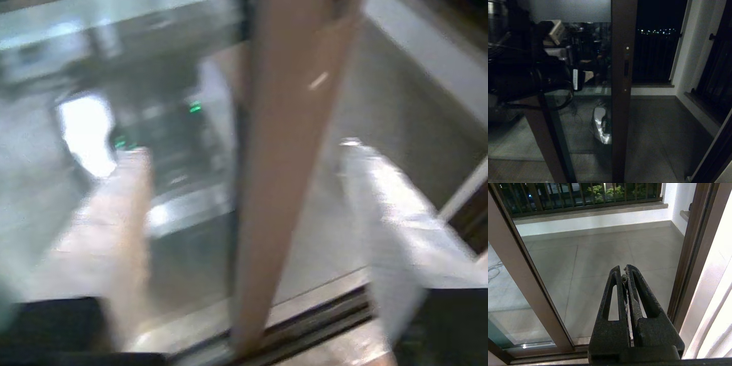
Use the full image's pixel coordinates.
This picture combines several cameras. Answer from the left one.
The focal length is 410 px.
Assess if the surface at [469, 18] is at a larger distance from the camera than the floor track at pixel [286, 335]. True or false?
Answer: True.
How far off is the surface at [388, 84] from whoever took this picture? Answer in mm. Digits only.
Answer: 1716
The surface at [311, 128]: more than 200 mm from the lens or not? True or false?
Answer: True.
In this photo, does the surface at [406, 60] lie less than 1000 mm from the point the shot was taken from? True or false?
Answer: False.
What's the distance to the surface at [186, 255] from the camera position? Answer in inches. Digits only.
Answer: 49.1
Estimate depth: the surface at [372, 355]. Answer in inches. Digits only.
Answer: 42.3
